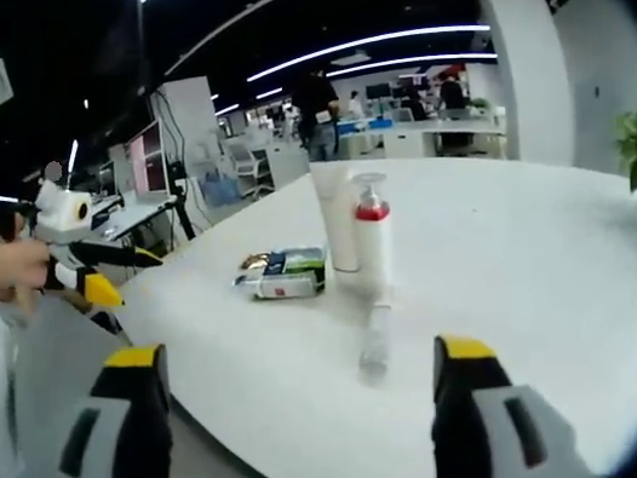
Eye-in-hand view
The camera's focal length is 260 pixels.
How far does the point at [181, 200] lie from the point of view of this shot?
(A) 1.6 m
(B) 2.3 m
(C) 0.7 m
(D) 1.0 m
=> (C)
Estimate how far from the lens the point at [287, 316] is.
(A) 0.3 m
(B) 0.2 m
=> (A)
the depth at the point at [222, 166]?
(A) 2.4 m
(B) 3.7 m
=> (B)
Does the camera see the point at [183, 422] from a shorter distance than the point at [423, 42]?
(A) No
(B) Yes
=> (B)
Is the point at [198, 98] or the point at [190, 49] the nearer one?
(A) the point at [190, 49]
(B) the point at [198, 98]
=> (A)
